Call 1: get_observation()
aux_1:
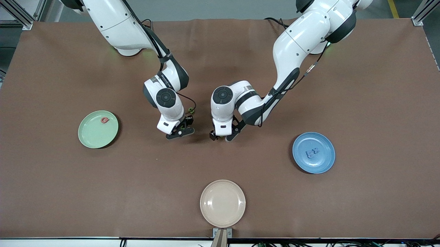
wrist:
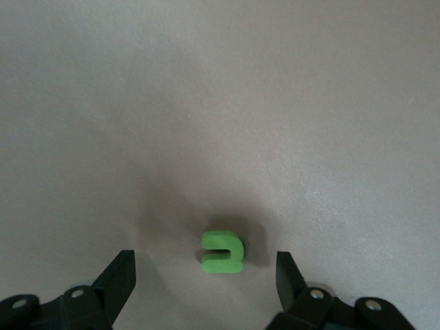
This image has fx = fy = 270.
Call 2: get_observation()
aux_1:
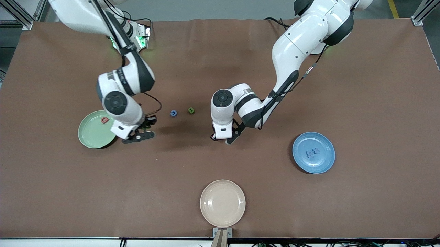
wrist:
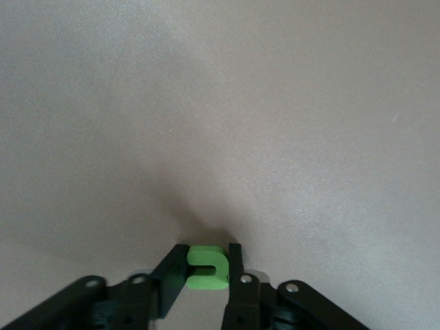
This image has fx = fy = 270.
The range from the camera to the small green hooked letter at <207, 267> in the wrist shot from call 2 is 5.9 inches.
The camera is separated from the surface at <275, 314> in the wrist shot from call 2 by 4.2 inches.
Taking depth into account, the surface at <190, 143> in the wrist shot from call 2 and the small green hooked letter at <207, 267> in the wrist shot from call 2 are 2.8 inches apart.
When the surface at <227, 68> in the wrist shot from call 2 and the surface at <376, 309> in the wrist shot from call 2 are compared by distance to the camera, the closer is the surface at <227, 68> in the wrist shot from call 2.
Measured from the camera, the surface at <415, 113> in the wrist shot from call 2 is 5.9 inches away.
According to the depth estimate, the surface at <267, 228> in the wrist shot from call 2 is 6.0 inches from the camera.
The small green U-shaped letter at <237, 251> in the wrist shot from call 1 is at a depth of 5.9 inches.
